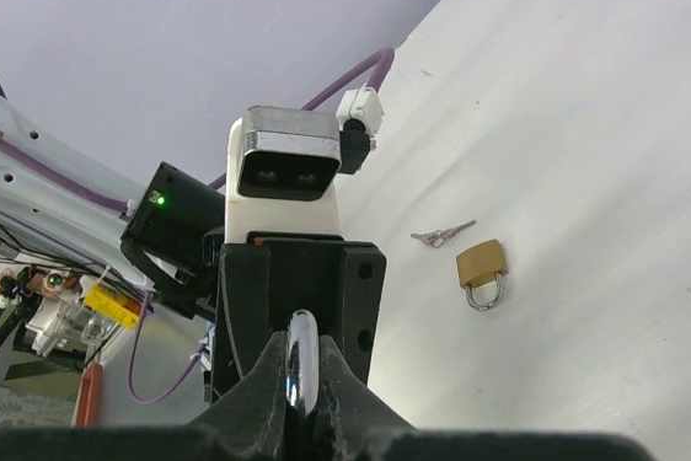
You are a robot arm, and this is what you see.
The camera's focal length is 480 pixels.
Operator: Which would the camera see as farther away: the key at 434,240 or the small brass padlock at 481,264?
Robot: The key
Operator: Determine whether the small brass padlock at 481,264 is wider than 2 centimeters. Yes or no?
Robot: Yes
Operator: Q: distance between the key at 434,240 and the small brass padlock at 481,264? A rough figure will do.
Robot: 8 centimeters
